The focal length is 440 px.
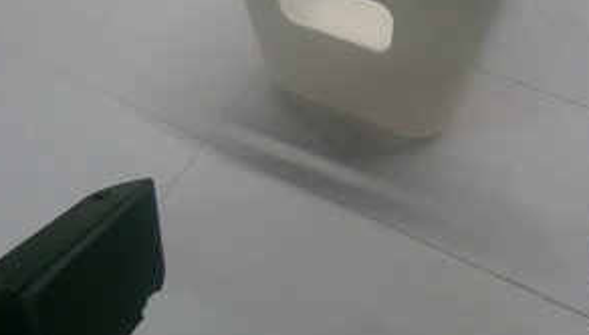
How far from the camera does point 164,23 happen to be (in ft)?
0.787

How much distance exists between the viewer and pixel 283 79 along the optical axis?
0.629 ft

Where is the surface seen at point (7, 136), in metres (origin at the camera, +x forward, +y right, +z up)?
(0.213, -0.131, 0.014)

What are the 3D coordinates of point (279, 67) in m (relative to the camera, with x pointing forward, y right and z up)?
(0.184, -0.006, 0.041)

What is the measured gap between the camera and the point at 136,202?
83 millimetres

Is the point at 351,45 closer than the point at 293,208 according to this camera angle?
Yes

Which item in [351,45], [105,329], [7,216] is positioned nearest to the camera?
[105,329]

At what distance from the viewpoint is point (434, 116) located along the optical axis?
0.545 ft

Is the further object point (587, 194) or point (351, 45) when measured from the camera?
point (587, 194)

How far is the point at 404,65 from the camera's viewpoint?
5.57 inches

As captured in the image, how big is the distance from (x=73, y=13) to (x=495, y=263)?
0.811 ft

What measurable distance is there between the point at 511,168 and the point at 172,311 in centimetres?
14.6

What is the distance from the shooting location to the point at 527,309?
5.88 inches

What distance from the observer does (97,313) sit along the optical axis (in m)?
0.071

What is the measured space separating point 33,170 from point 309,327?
0.457 ft

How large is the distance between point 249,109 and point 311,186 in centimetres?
5.0

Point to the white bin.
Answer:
[384, 29]

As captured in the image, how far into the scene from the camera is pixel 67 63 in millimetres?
232
